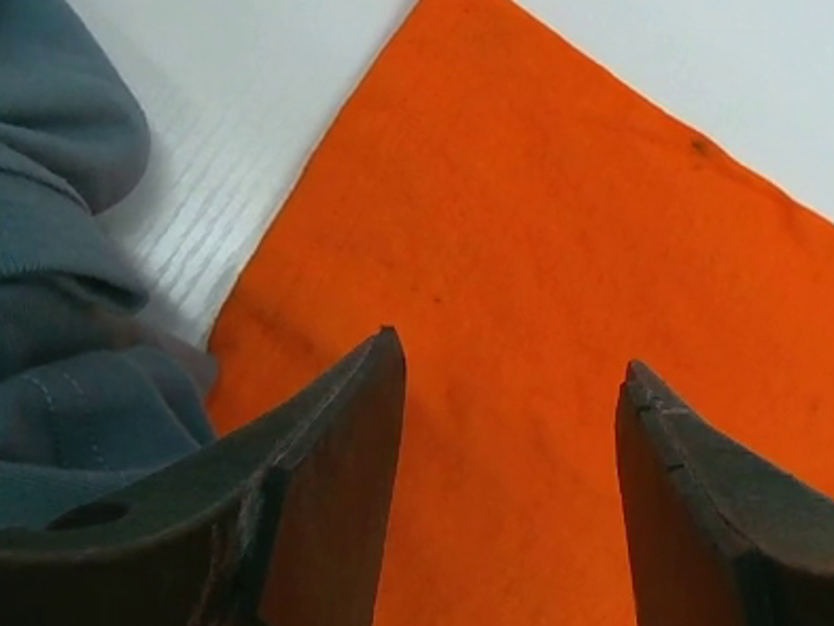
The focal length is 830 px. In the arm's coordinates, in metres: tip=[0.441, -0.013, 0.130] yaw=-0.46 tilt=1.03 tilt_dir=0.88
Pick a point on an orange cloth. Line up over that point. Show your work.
Orange cloth: pixel (499, 204)
Where the gripper would land: (379, 377)
Gap right in the image ~ 0.038 m
Gap up in the image ~ 0.056 m
Image right, in the arm's axes = (cos(yaw), sin(yaw)) = (cos(-0.46), sin(-0.46)) = (0.896, -0.444)
Image up, in the arm's axes = (-sin(yaw), cos(yaw)) = (0.444, 0.896)
Move = gap right * image right + gap up * image up = 0.038 * (0.896, -0.444) + 0.056 * (0.444, 0.896) = (0.059, 0.033) m
Target = tip + move = (0.441, -0.013) + (0.059, 0.033) = (0.500, 0.020) m
Distance to move = sqrt(0.059**2 + 0.033**2) = 0.068 m
Already lined up (within 0.02 m)? 0.068 >= 0.02, so no
